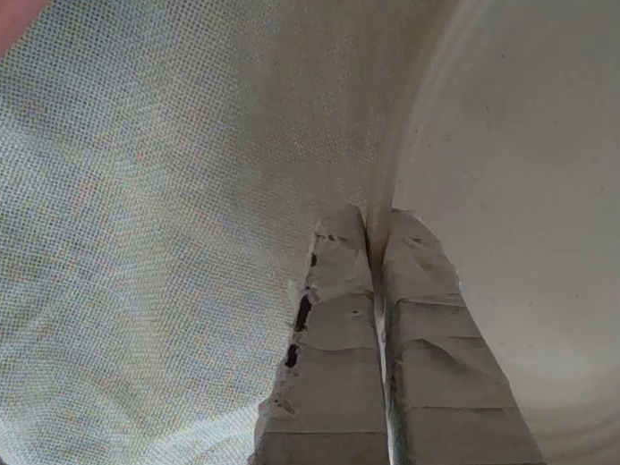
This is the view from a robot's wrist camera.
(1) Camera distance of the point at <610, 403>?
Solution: 19.8 cm.
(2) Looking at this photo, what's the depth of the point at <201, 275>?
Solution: Roughly 12.7 cm from the viewpoint.
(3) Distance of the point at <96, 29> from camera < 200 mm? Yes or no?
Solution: yes
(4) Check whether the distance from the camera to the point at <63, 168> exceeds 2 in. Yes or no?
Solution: yes
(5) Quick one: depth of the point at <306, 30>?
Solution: Close to 11.4 cm.
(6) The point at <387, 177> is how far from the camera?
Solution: Estimated at 13.5 cm.
